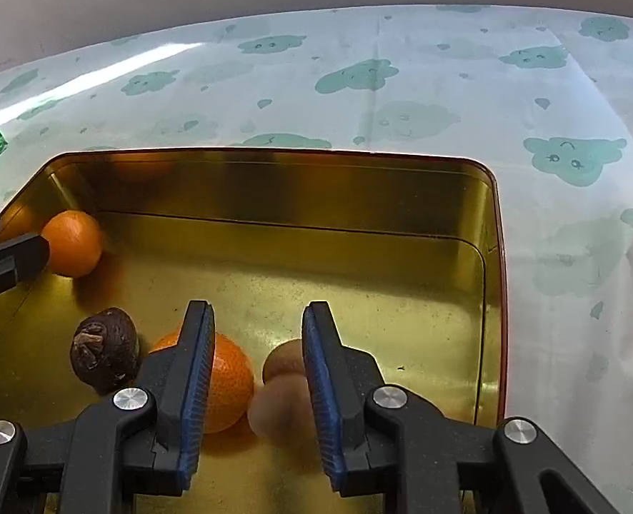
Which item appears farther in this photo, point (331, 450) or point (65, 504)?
point (331, 450)

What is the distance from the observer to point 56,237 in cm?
20.0

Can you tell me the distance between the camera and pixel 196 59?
1.288ft

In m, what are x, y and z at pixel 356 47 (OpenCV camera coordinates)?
(0.039, -0.180, 0.351)

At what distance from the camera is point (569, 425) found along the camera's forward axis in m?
0.135

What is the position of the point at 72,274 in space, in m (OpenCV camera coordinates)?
(-0.129, 0.012, 0.208)

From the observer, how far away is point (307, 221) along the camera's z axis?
0.214 metres

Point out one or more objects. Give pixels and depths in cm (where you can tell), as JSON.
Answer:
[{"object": "gold metal tin", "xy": [490, 289]}, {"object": "dark brown fruit", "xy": [106, 350], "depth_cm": 16.5}]

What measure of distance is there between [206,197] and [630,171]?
9.00 inches

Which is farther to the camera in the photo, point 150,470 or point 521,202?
point 521,202

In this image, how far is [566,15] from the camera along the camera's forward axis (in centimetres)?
35.0

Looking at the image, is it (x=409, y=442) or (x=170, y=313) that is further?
(x=170, y=313)

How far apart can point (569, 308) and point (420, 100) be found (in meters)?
0.178

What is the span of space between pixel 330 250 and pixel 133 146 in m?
0.191

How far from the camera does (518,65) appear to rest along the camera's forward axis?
29.9 cm

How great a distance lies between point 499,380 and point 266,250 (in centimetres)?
13.5

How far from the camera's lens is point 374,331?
178 mm

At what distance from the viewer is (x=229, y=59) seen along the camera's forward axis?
1.234 ft
